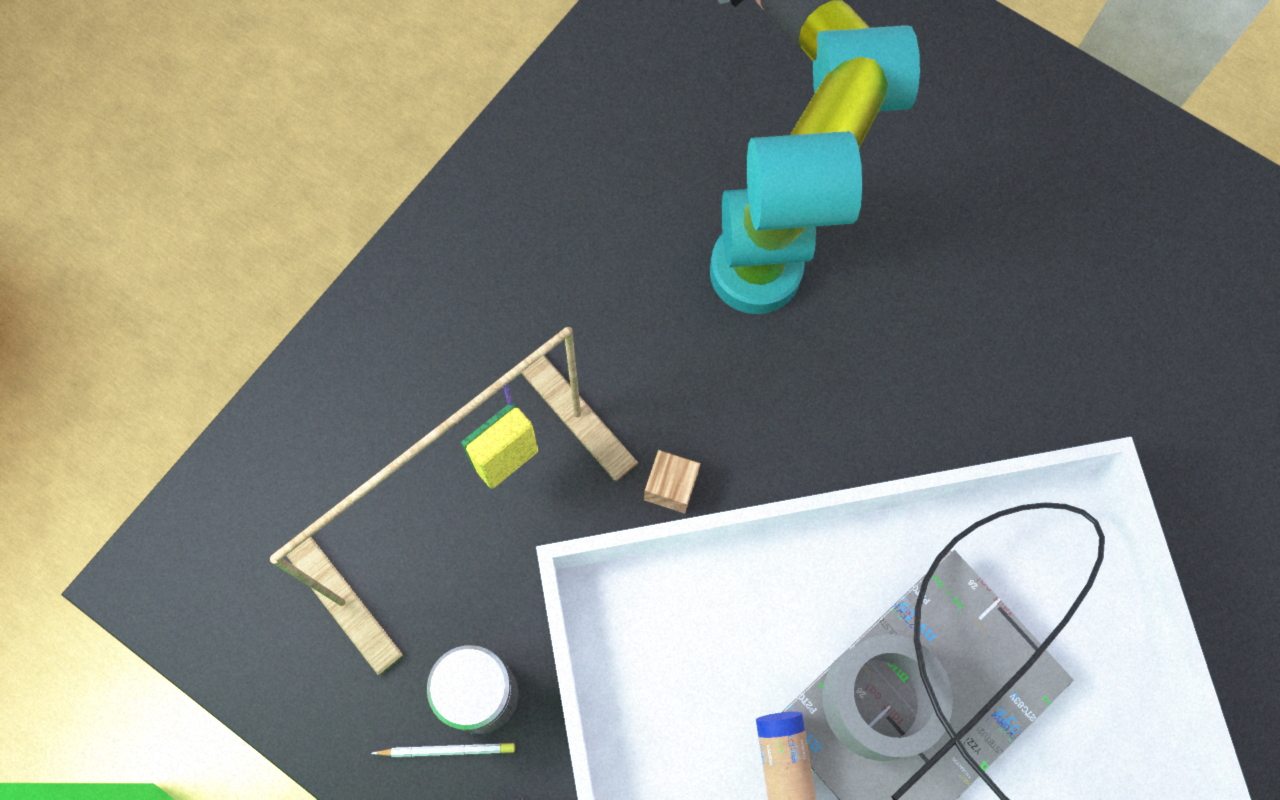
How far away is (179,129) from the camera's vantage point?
213.4cm

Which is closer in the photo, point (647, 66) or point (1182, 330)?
point (1182, 330)

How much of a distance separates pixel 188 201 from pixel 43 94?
0.357 metres

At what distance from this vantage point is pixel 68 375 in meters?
1.988

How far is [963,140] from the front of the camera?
136.6cm

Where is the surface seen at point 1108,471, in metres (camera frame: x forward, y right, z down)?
(1.216, 0.480, 0.073)

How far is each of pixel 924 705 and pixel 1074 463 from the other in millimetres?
290

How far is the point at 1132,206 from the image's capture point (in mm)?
1344

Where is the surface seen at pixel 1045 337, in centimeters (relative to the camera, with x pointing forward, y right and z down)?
(129.3, 44.2, -6.8)

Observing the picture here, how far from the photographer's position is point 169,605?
118.8 centimetres

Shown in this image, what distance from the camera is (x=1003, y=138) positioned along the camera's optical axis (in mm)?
1368

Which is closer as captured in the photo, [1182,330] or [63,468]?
[1182,330]

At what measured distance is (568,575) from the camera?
1202 millimetres

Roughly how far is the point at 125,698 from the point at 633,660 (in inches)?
41.03

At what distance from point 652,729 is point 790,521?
0.246m

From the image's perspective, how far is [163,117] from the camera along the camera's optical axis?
2141 millimetres

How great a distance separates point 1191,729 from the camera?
3.731ft

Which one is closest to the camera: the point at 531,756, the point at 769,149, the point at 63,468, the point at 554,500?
the point at 769,149

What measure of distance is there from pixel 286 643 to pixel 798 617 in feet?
1.679

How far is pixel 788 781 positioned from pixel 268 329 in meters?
1.303

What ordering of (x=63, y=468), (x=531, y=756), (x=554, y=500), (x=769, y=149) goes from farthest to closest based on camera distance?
(x=63, y=468), (x=554, y=500), (x=531, y=756), (x=769, y=149)

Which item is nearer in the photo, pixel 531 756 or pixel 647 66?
pixel 531 756

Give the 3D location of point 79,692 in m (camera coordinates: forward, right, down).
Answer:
(1.831, -0.866, 0.452)
